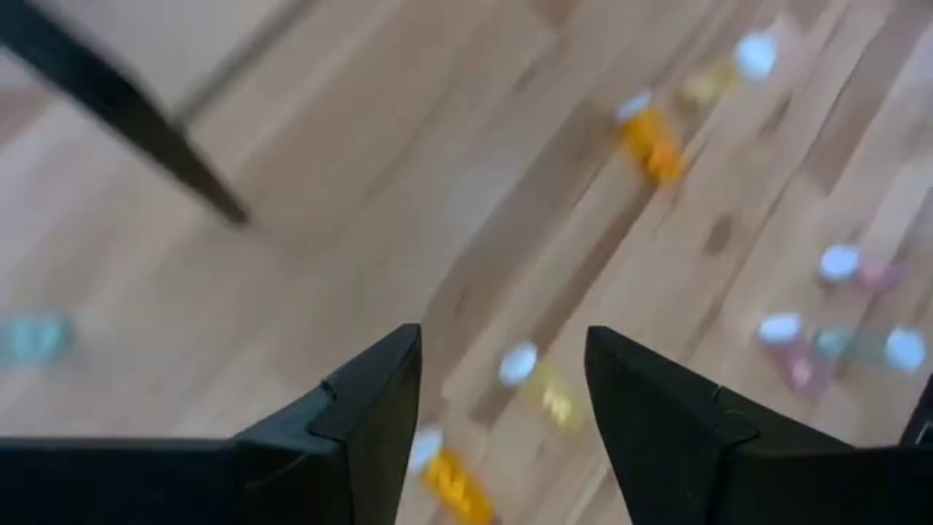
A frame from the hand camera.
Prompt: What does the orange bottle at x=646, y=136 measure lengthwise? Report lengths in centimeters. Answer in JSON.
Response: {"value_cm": 6.8}

